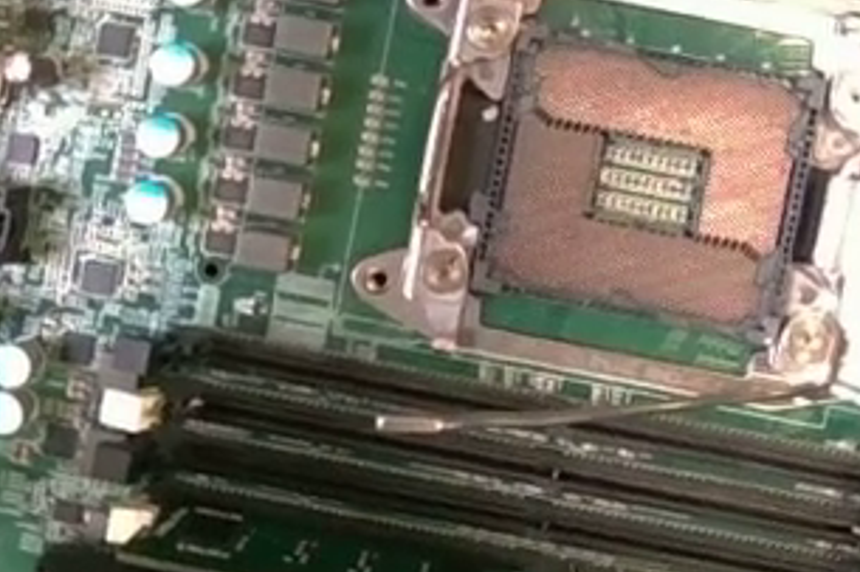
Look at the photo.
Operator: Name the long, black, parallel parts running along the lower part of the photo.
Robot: memory slots
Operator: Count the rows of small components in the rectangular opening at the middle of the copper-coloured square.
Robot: There are three rows of small components.
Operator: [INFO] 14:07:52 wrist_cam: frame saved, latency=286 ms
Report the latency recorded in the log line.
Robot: The recorded latency is 286 ms.
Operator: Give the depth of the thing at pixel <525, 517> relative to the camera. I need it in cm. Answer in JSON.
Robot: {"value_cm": 21.4}
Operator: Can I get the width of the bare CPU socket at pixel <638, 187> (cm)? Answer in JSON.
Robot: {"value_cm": 5.9}
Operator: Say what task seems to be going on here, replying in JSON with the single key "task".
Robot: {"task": "assembling or servicing a computer"}
